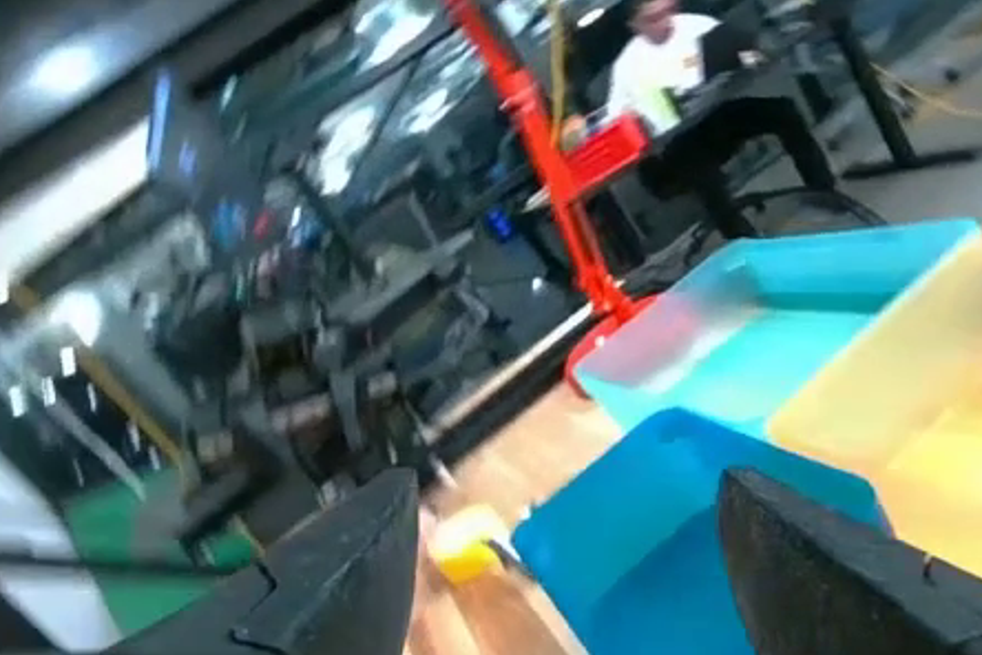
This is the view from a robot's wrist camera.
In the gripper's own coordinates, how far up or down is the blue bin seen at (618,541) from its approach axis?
Down: 7.5 inches.

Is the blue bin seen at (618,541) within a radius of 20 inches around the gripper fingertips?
Yes.

